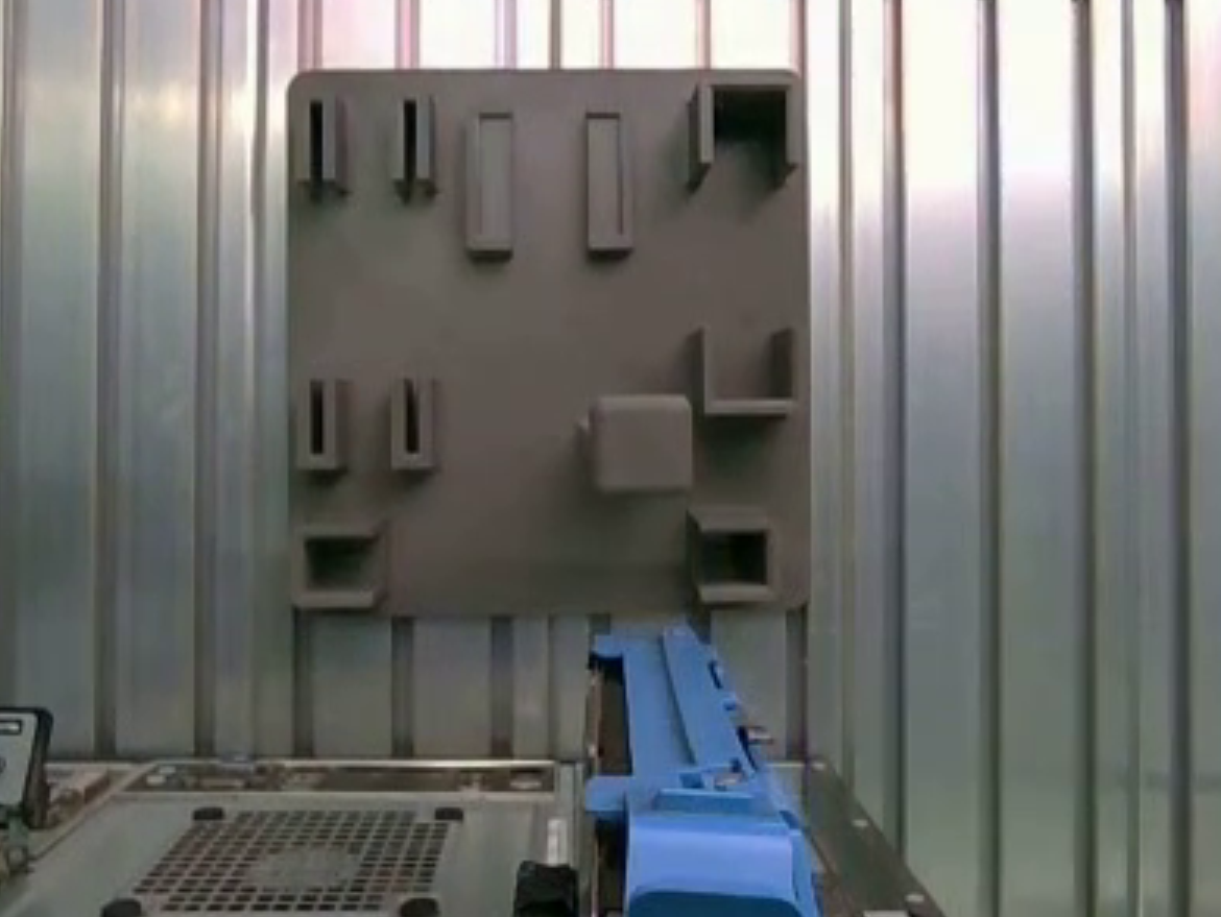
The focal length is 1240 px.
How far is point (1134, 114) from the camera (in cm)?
51.4
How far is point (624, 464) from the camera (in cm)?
35.6
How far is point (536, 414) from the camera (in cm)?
48.9
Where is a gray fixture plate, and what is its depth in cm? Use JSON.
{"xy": [518, 267], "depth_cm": 48.9}
